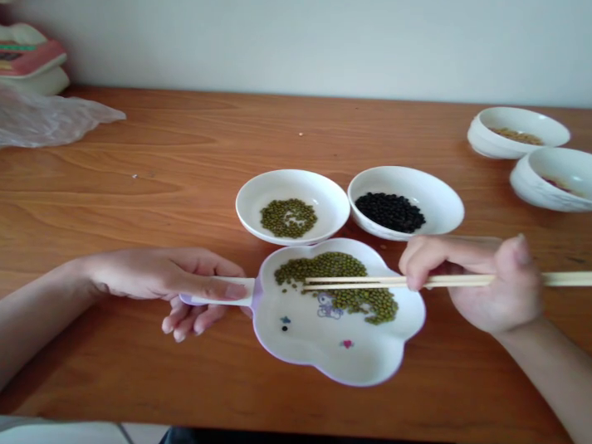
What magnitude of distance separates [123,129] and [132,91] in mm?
165

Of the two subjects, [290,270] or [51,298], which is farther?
[290,270]

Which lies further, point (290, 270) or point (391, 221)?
point (391, 221)

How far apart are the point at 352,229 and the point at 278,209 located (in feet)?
0.31

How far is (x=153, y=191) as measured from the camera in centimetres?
32.0

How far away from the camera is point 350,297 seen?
26.9cm

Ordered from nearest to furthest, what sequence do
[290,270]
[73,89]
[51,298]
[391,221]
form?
[51,298] → [290,270] → [391,221] → [73,89]

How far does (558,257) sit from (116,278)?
0.45 meters

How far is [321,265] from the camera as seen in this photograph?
0.928 feet

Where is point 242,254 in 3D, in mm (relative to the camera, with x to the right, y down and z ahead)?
(-57, 45, 276)

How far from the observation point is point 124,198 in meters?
0.31

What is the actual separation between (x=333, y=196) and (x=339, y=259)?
9.1 cm

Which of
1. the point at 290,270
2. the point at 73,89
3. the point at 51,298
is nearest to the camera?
the point at 51,298

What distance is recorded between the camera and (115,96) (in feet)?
1.41

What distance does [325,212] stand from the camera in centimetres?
30.0

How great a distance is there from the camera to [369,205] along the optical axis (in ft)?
1.06

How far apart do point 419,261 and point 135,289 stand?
20.9 centimetres

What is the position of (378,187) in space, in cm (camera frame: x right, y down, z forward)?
(10.4, -6.0, 33.6)

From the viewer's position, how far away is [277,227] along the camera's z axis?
0.30 m

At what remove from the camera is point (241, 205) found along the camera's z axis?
263mm

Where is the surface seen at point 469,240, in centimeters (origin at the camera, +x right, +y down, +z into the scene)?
(11.6, 1.6, 18.9)

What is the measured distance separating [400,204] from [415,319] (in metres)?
0.17
